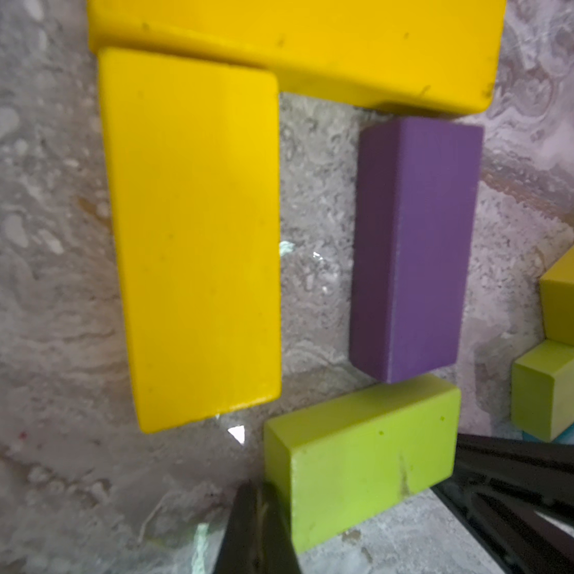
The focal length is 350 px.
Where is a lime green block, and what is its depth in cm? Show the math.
Location: (354, 453)
Endpoints: (347, 395), (392, 506)
Span in the image = sqrt((392 - 347)^2 + (506 - 395)^2) = 120 px
Real span ≈ 3.3 cm
Distance = focal length * real span / span in the image = 350 * 3.3 / 120 = 9.6 cm
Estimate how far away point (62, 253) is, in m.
0.066
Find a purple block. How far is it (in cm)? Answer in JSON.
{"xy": [419, 155], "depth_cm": 7.9}
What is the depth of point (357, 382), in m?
0.106
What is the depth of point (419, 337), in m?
0.092
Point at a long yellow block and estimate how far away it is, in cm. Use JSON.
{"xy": [190, 114], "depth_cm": 5.7}
